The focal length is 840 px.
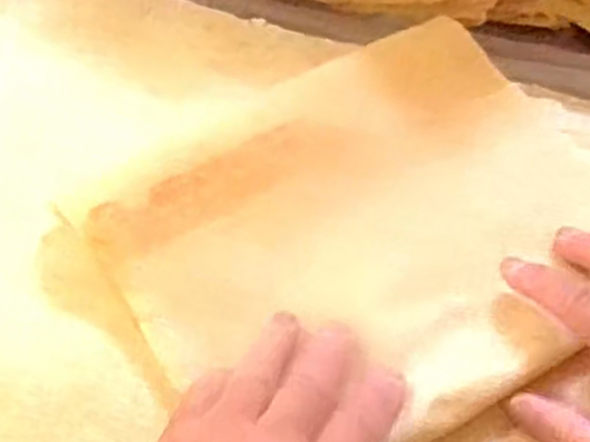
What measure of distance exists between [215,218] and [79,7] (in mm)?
209

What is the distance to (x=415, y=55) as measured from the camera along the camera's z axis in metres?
0.49

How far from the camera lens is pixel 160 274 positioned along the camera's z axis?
39.6cm

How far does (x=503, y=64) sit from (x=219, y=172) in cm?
21.0

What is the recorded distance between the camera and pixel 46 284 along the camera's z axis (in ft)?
1.31

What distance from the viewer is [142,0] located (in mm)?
537

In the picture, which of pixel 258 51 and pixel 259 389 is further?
pixel 258 51

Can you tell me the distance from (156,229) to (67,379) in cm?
8.2

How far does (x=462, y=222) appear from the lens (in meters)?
0.42

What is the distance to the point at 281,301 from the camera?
393 mm

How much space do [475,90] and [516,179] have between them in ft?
0.20

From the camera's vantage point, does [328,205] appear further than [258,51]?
No

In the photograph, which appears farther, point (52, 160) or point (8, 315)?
point (52, 160)

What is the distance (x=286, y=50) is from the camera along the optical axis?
0.50 meters

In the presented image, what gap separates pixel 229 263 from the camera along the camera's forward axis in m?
0.40

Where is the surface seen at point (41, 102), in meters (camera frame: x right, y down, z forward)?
(-0.141, -0.066, 0.471)

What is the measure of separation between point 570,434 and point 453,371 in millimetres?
56

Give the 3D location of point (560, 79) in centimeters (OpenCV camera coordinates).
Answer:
(16.4, -8.7, 52.7)

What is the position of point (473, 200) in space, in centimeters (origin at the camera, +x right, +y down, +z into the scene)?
(9.0, -1.0, 42.8)

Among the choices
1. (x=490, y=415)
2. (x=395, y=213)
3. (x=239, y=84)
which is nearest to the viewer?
(x=490, y=415)

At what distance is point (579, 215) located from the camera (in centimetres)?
42.7

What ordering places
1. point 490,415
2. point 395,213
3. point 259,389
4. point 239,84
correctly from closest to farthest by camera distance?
point 259,389 → point 490,415 → point 395,213 → point 239,84

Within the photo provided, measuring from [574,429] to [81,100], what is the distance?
1.004 ft
